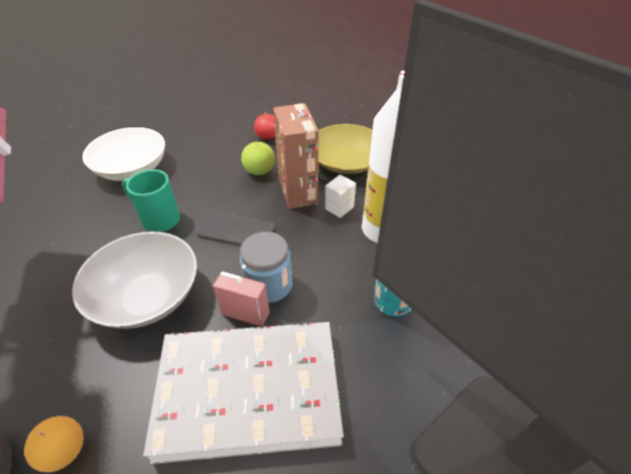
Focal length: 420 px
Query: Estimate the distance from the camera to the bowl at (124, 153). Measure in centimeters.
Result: 98.2 centimetres.
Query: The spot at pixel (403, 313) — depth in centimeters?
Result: 68.0 centimetres.
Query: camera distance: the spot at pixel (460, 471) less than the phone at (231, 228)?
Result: Yes.
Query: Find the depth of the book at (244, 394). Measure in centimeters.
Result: 56.5 centimetres.
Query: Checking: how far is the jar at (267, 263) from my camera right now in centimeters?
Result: 63.7 centimetres.
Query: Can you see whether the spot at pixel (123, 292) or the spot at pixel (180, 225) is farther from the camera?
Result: The spot at pixel (180, 225).
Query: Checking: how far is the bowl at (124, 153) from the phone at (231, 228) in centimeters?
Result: 37.4 centimetres.
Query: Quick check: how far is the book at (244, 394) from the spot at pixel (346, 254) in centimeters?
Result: 31.8 centimetres.
